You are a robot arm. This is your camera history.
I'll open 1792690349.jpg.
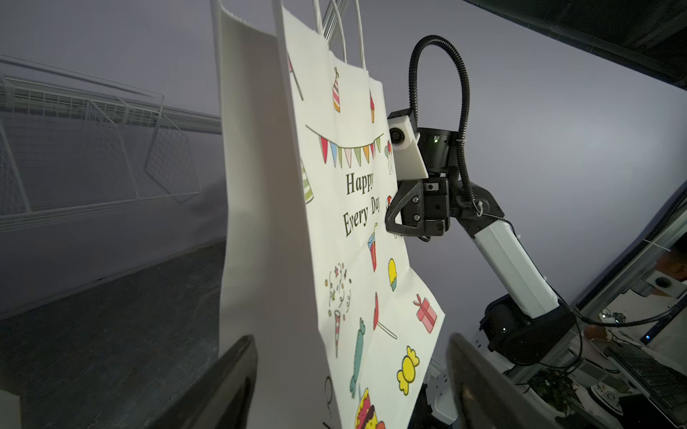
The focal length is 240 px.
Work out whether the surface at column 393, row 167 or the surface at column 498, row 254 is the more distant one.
the surface at column 498, row 254

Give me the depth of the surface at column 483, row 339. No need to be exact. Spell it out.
forty-four centimetres

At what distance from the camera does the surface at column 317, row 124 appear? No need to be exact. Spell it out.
eleven centimetres

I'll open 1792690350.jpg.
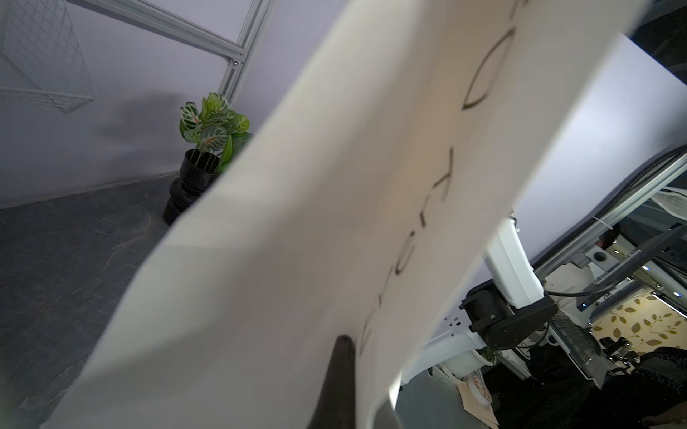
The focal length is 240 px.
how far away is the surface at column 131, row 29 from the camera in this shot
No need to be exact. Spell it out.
forty-five centimetres

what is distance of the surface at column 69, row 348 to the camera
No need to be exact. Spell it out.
thirty-five centimetres

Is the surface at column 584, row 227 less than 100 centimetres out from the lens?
yes

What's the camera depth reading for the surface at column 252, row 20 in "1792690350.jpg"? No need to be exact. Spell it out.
sixty-five centimetres

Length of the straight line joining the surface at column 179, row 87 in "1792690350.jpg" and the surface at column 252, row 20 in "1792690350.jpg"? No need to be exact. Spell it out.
twenty-six centimetres

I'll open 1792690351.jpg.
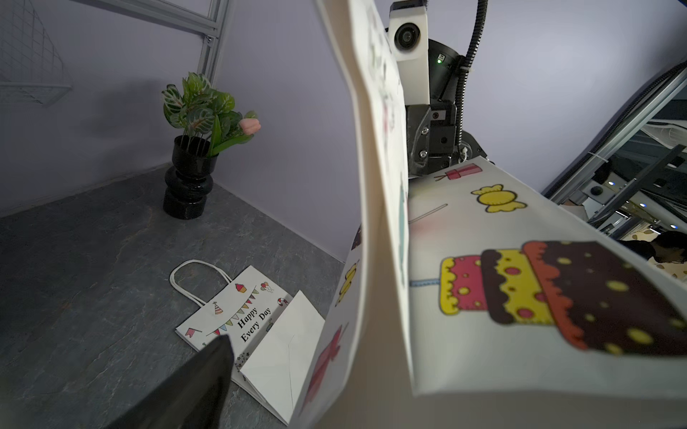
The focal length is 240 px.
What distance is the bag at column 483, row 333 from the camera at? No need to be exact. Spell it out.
seven centimetres

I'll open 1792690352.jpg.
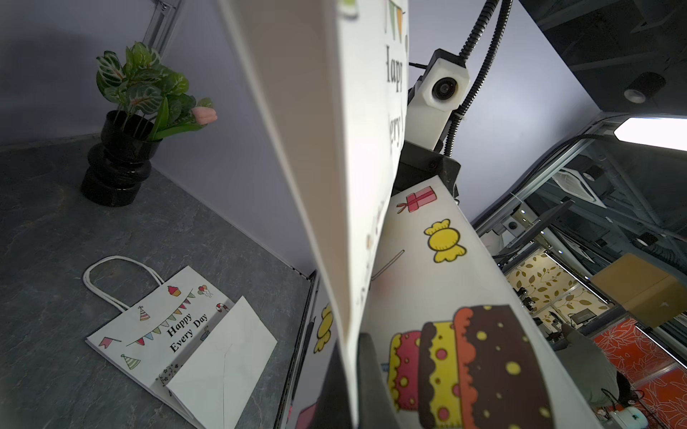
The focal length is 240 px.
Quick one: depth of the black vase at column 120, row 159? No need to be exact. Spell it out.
forty-nine centimetres

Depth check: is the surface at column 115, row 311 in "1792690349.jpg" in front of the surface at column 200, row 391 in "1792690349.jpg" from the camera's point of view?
no

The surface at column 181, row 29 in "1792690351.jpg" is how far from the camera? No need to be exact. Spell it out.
fifty-eight centimetres

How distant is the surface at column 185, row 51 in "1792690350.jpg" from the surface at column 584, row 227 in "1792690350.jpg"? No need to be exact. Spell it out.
one hundred seven centimetres

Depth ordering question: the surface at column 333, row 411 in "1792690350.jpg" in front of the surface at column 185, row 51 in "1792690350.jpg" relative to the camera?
yes

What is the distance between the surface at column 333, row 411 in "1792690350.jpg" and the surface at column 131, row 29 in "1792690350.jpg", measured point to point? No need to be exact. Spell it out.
sixty-seven centimetres

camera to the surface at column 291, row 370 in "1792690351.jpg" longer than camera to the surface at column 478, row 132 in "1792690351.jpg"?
no

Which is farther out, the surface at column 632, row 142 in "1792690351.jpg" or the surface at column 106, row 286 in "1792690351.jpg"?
the surface at column 632, row 142 in "1792690351.jpg"

